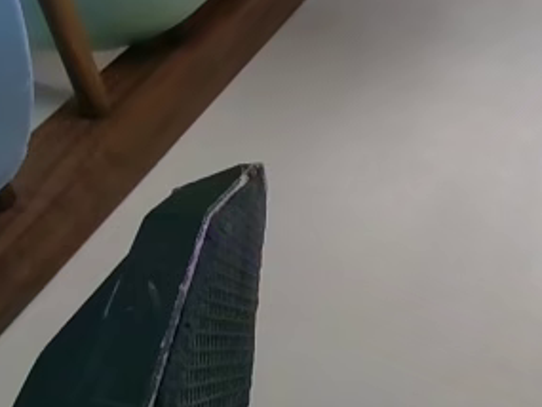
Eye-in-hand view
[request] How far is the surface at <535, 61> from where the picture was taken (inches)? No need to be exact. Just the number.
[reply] 9
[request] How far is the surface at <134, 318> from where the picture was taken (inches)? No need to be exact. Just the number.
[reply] 3
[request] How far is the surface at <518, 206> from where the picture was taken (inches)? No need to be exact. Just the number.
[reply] 7
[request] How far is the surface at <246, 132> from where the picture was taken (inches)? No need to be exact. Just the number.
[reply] 9
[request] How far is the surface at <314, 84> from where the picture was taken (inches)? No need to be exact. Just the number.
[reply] 9
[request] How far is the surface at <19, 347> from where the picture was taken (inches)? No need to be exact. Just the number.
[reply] 7
